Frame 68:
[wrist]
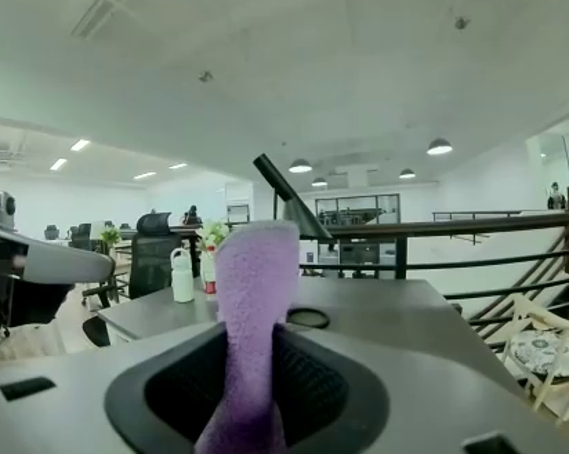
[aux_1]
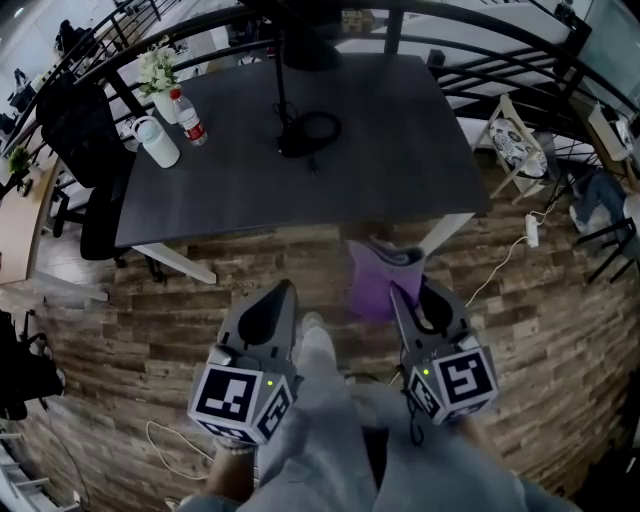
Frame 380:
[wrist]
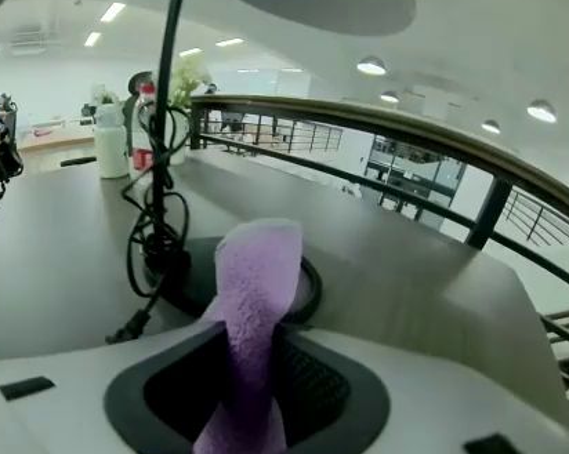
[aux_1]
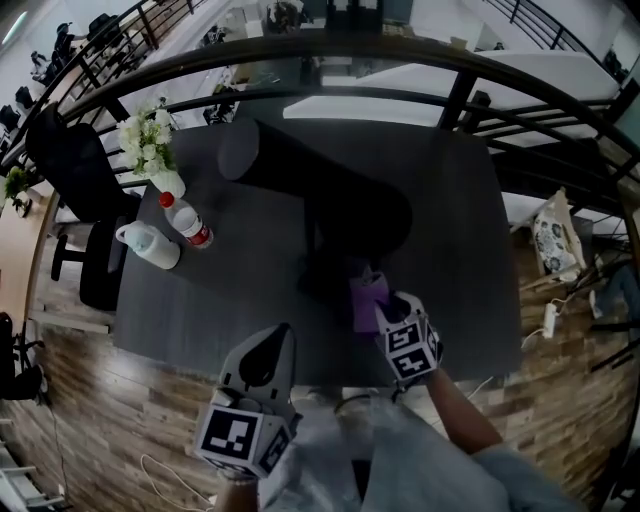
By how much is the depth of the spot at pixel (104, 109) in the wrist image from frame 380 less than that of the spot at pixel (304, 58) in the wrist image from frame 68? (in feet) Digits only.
7.6
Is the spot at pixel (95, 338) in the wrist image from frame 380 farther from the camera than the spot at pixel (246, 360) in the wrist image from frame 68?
yes
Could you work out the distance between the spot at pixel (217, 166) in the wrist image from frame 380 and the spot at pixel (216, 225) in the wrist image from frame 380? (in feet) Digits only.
1.3
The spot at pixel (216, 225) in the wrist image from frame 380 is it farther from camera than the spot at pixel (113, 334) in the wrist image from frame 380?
yes
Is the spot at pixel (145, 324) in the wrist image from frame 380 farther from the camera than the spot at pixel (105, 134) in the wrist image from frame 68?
no
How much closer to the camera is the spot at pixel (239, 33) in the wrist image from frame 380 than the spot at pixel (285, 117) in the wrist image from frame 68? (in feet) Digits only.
5.5
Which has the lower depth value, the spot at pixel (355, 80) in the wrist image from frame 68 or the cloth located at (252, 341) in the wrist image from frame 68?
cloth located at (252, 341) in the wrist image from frame 68
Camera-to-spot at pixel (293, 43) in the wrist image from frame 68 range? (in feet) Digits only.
7.7
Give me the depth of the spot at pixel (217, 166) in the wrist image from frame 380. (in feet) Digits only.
2.1
